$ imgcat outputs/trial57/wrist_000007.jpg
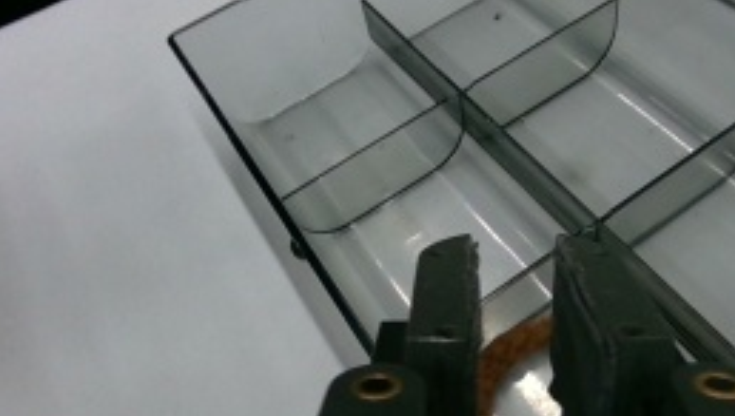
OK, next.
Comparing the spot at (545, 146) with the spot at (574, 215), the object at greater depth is the spot at (545, 146).
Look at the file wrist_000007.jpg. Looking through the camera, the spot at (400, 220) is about 186 millimetres away.
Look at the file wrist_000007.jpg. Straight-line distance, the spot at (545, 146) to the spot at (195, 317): 116 millimetres.
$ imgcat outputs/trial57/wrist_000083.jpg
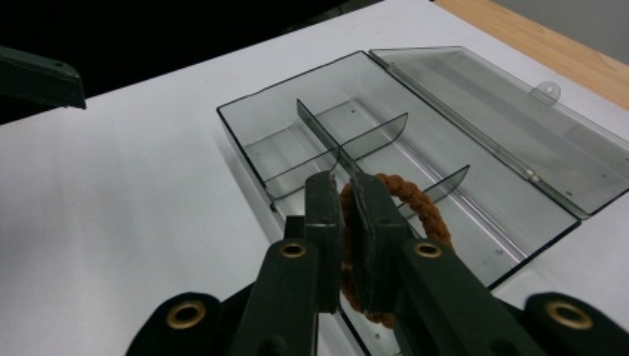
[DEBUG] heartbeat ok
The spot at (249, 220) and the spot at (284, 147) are 67 millimetres apart.
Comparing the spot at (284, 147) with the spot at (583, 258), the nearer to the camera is the spot at (583, 258).
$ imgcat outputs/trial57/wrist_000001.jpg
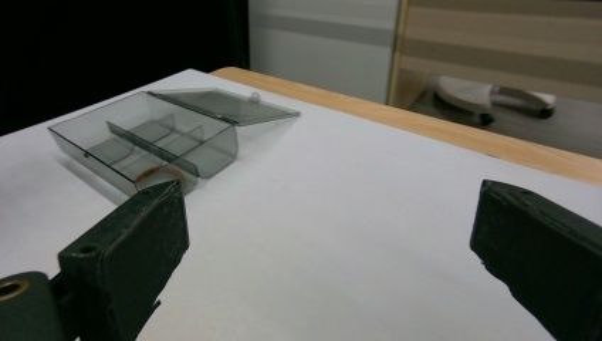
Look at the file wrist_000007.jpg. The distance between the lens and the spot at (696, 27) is 170 millimetres.
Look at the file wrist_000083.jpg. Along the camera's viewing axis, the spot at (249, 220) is 216 millimetres out.
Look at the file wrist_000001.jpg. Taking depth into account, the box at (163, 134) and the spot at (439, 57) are 1223 millimetres apart.
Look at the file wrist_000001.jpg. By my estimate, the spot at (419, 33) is 1266 millimetres from the camera.
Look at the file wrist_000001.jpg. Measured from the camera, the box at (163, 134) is 402 millimetres away.
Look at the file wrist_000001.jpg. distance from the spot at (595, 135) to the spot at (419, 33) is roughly 1011 millimetres
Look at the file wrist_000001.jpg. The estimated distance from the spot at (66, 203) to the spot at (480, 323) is 376 millimetres.
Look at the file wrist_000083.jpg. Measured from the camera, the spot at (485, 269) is 184 millimetres away.
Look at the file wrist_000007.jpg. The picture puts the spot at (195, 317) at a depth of 188 millimetres.
